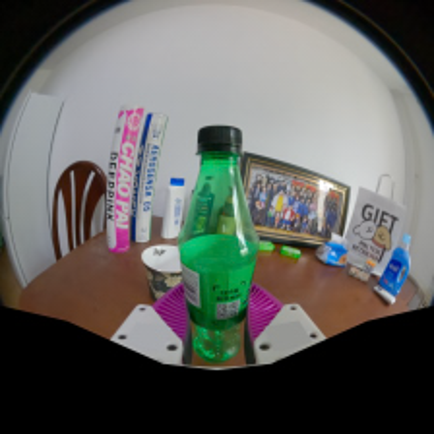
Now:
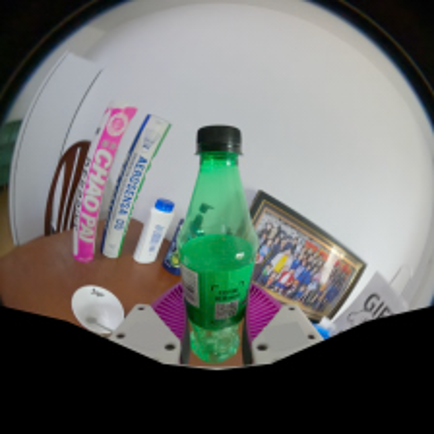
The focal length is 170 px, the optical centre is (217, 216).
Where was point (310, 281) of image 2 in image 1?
[309, 212]
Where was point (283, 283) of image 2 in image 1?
[288, 219]
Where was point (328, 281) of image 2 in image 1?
[324, 209]
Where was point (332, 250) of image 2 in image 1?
[316, 183]
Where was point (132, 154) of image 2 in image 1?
[145, 144]
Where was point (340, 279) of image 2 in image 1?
[332, 205]
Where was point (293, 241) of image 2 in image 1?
[282, 183]
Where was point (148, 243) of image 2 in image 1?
[172, 217]
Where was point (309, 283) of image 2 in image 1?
[308, 214]
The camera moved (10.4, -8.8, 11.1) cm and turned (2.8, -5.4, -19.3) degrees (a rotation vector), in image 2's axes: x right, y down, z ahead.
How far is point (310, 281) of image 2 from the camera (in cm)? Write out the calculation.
Match in image 1: (309, 212)
Lens distortion: too large to triangulate
Estimated depth ~ 55.0 cm
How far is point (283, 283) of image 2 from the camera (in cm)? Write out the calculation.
Match in image 1: (288, 219)
Lens distortion: too large to triangulate
Estimated depth ~ 55.8 cm
